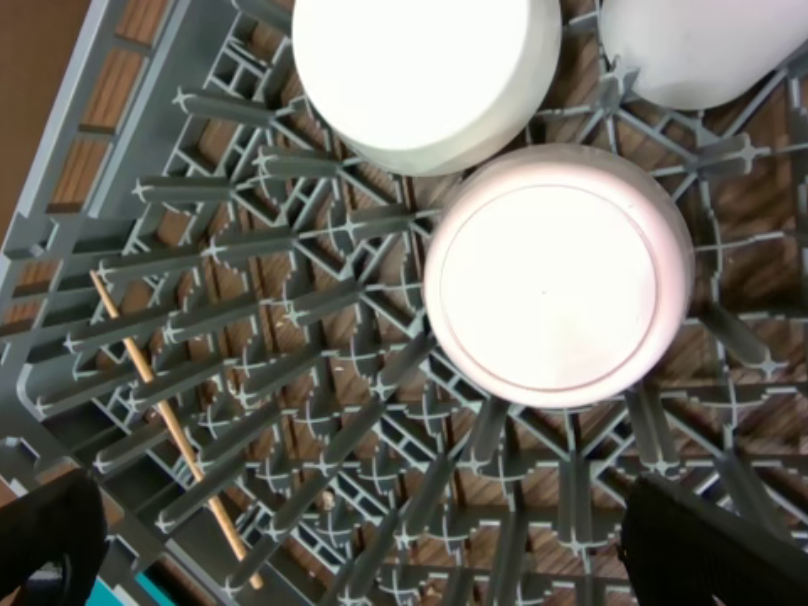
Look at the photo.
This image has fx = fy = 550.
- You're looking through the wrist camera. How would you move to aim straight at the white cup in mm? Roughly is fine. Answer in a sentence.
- That's 25 millimetres to the right and 62 millimetres up.
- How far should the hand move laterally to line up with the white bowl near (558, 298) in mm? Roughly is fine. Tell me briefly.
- About 74 millimetres to the right, I think.
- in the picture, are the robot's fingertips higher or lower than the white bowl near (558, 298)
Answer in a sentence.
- In the picture, the robot's fingertips appear lower than the white bowl near (558, 298).
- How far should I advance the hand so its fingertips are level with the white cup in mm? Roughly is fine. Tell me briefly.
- 163 millimetres from the fingertips.
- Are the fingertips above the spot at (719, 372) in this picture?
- No.
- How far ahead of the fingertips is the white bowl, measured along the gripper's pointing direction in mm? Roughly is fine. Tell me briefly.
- Looks like 119 millimetres.
